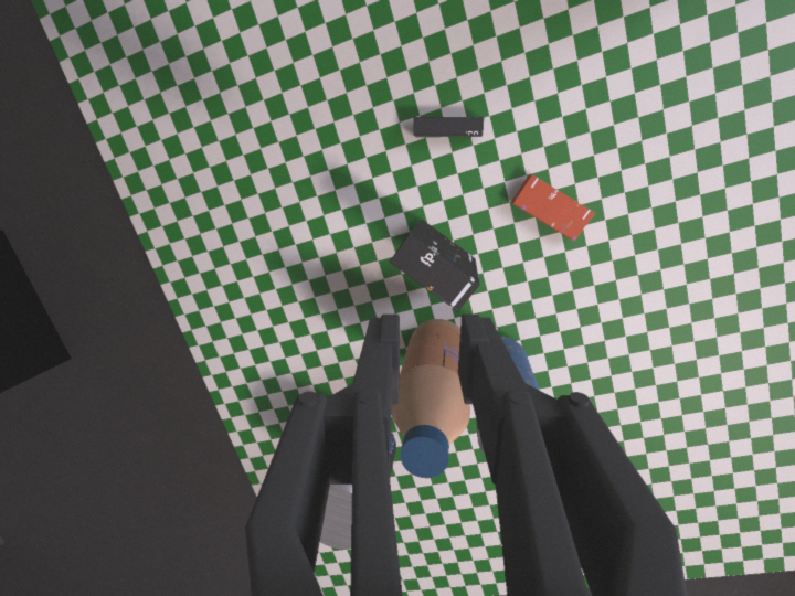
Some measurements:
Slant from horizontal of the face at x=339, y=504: 0°
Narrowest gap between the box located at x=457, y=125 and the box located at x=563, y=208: 52 millimetres
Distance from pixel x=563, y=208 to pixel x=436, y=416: 208 millimetres
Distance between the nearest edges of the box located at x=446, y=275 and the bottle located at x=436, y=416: 43 millimetres
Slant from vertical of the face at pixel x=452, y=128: 87°
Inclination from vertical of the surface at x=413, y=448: 90°
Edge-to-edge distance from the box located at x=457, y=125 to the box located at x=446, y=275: 71 millimetres
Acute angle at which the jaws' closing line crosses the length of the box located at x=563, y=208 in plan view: 30°
